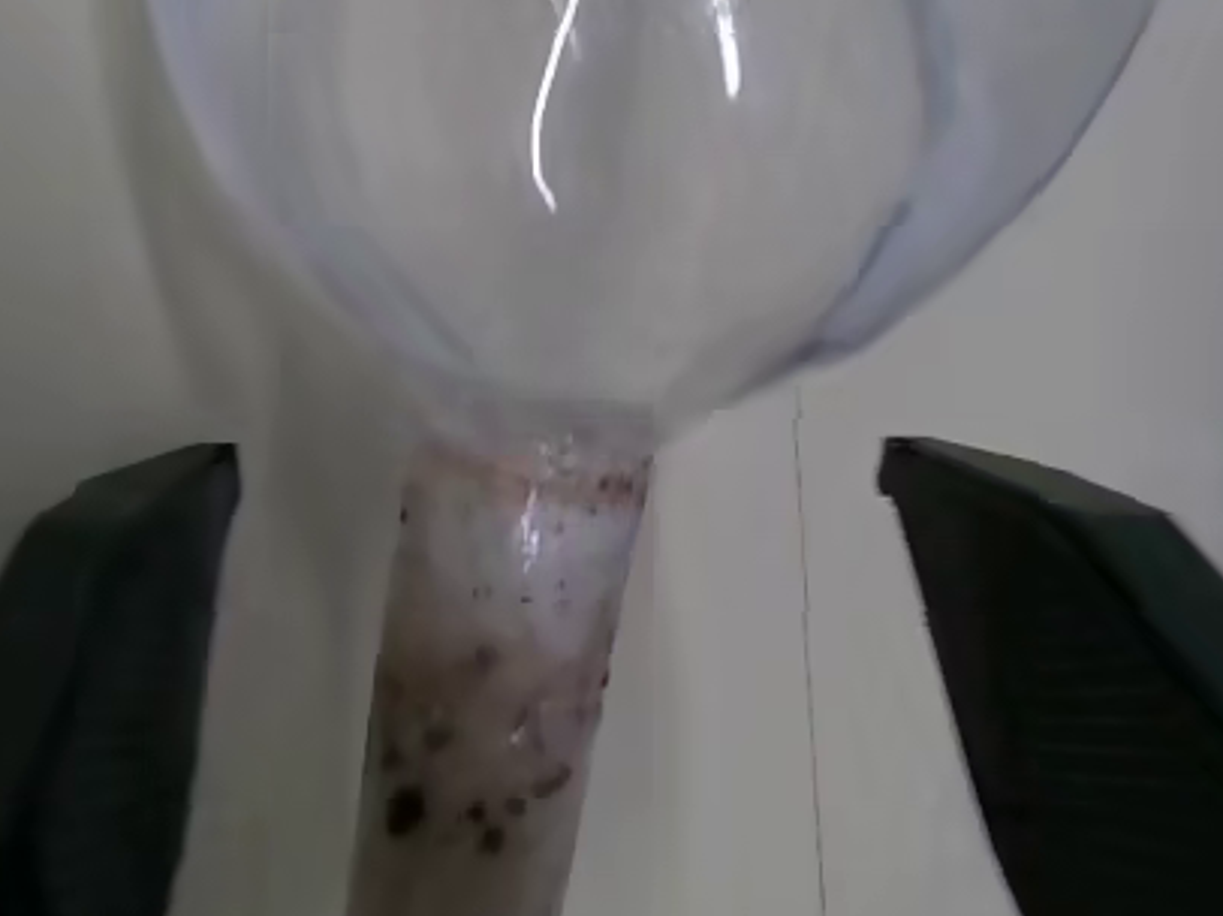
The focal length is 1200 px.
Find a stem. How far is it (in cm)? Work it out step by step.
Position in the image: (492, 766)
Edges: (366, 749), (586, 783)
Apparent size = √((586 − 366)² + (783 − 749)²) = 223 px
Physical size ≈ 1.8 cm
Depth = focal length × physical size ÷ apparent size = 1200 × 1.8 ÷ 223 = 9.7 cm
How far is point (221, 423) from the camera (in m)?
0.106
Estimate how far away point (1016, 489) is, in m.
0.082
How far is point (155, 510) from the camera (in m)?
0.079
